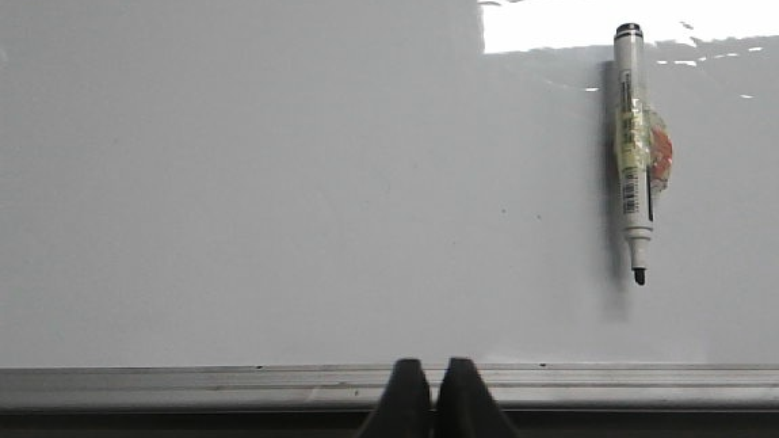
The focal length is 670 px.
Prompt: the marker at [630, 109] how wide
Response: about 1.6 centimeters

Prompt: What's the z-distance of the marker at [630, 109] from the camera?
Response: about 33.2 centimeters

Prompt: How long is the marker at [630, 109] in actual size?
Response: about 13.4 centimeters

